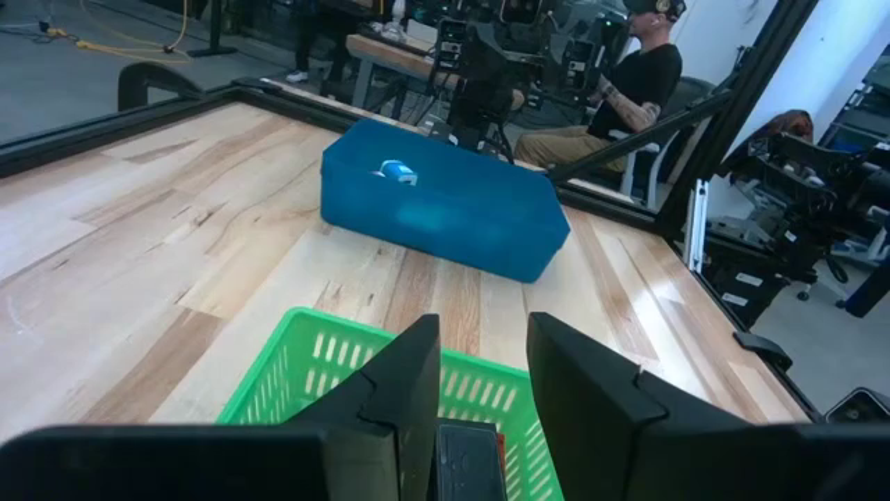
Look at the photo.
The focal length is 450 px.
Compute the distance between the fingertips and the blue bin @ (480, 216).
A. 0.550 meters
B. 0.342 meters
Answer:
B
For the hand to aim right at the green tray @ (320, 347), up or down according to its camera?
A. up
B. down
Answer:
B
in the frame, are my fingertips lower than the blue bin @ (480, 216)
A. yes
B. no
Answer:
A
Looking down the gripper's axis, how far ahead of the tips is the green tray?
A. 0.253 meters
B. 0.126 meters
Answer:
B
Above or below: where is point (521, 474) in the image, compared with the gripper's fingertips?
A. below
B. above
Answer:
A
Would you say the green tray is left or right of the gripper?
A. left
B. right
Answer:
A
